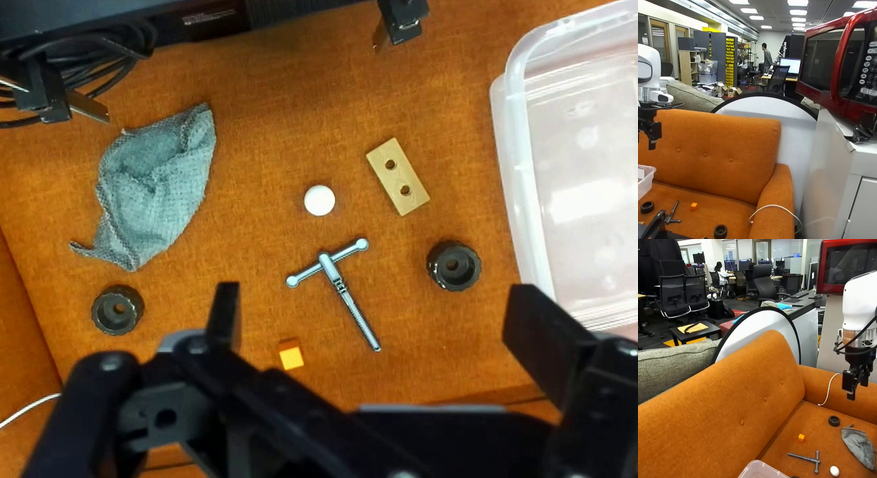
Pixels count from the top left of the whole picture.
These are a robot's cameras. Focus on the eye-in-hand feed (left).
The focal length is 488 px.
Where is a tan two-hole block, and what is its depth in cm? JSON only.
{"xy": [398, 177], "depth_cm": 56.2}
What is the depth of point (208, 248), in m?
0.606
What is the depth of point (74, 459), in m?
0.081
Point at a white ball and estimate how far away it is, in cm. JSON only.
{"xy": [319, 199], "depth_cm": 56.2}
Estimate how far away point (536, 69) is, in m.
0.524
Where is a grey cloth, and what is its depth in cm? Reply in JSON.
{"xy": [155, 183], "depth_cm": 56.7}
